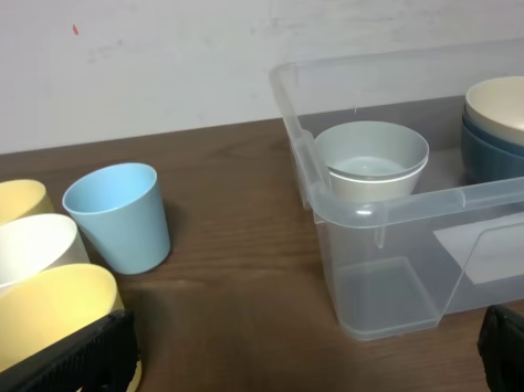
[request] How far to the side of the end effector does the pale yellow cup at pixel (x=9, y=200) lie (cm)?
[reply] left by 26.3
[request] In order to align with the white cup at pixel (x=31, y=244), should the arm translate left or right?
[reply] left
[request] Given the gripper's current pointing direction, how far ahead of the fingertips is the white cup at pixel (x=31, y=244) (cm)?
[reply] 16.7
[request] Is the container at pixel (x=422, y=250) on the left or right of the gripper as seen in the photo?
[reply] right
[request] After going 20 centimetres forward, am I still short of the container at pixel (x=422, y=250)? Write 1 for yes and 0 for no.
[reply] 0
